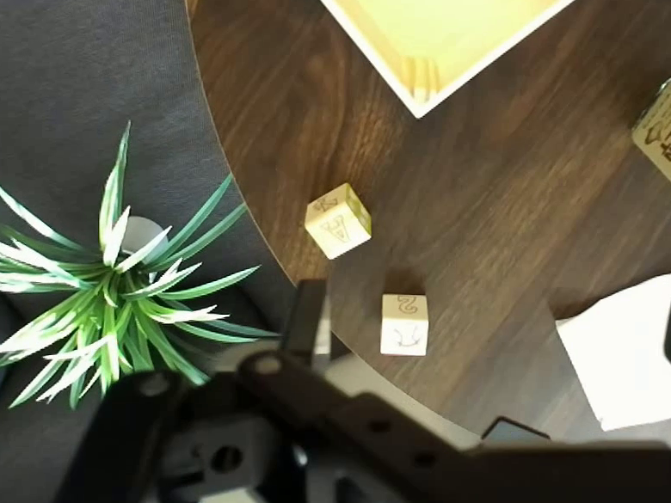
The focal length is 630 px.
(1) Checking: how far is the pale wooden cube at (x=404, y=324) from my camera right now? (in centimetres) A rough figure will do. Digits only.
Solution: 42
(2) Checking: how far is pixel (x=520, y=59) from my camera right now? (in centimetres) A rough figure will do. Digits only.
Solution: 35
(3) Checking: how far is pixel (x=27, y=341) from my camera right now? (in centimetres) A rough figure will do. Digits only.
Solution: 96
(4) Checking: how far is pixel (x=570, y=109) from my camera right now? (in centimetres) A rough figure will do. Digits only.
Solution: 37
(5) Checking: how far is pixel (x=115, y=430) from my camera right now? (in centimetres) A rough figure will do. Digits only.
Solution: 10
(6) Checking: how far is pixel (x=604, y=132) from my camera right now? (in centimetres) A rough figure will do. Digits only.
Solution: 37
